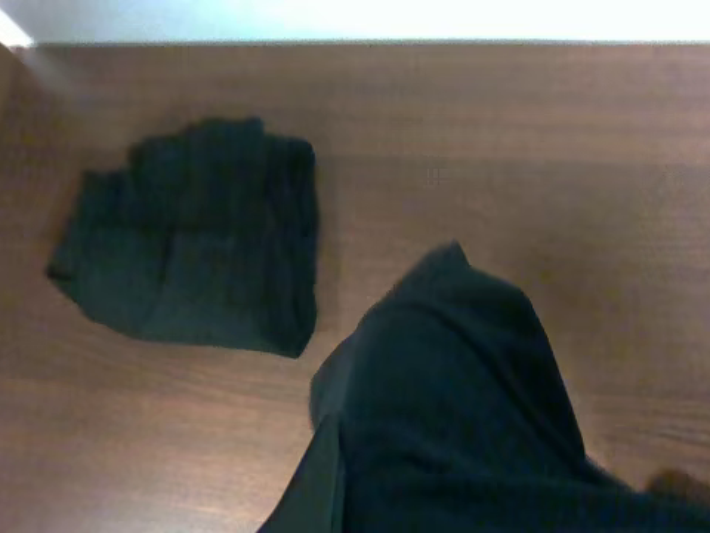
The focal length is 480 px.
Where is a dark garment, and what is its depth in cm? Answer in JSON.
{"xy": [182, 265], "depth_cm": 42.1}
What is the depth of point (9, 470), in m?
0.483
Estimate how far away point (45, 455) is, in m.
0.483
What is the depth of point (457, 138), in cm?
51.8
